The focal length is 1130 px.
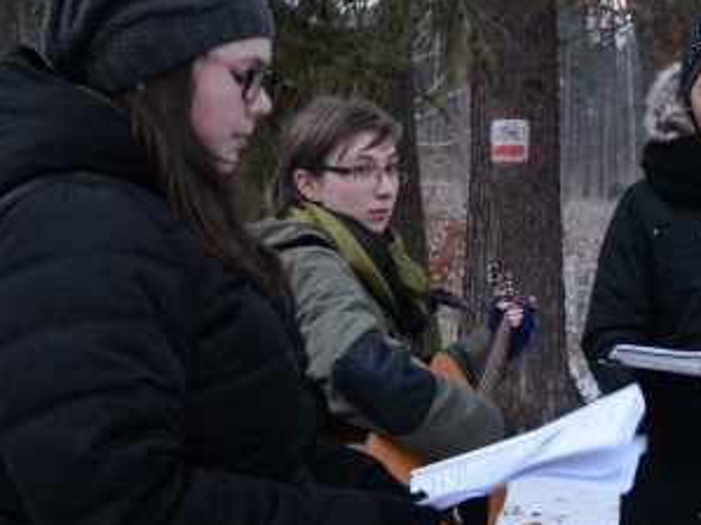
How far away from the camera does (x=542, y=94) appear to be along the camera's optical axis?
6908 mm

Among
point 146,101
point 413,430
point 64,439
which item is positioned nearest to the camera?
point 64,439

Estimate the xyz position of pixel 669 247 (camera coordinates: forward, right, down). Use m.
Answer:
(2.65, 0.76, -0.04)

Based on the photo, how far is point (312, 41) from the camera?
7164 mm

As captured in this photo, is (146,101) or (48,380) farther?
(146,101)

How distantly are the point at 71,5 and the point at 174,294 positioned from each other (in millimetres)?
461

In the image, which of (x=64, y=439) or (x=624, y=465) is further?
(x=624, y=465)

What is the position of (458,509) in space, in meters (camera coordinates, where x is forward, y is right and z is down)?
(2.48, 0.24, 0.54)

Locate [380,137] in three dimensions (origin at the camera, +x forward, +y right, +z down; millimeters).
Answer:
(2803, 77, -310)

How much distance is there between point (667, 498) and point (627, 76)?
176ft

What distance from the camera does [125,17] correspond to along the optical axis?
1.53 metres

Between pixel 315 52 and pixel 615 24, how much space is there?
9.80 ft

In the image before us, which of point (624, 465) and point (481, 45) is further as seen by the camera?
point (481, 45)

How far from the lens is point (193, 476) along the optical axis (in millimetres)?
1359

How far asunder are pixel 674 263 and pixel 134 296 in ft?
5.42

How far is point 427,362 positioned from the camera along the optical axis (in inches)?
115

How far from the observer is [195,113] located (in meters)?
1.56

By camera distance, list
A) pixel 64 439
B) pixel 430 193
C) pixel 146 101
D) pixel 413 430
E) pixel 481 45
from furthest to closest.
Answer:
pixel 430 193
pixel 481 45
pixel 413 430
pixel 146 101
pixel 64 439

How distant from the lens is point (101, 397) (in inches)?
50.7

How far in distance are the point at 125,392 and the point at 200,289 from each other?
185 mm

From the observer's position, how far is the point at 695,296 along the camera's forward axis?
2595mm

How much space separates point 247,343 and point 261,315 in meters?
0.05

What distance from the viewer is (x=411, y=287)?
284cm
